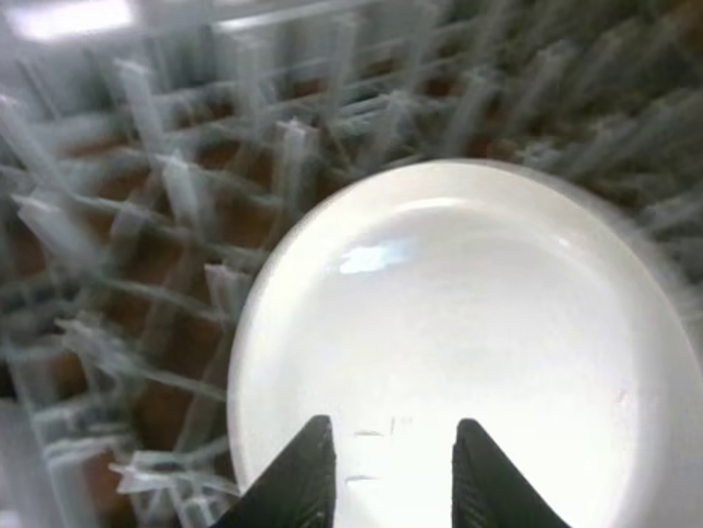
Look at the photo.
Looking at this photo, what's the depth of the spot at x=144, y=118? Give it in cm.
around 29.1 cm

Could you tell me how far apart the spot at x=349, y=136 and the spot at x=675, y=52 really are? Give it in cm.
around 25.1 cm

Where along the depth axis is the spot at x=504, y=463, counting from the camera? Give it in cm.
around 7.2 cm

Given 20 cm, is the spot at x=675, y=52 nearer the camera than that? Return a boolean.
false

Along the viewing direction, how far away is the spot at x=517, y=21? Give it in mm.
around 327 mm

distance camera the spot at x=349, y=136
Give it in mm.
around 320 mm

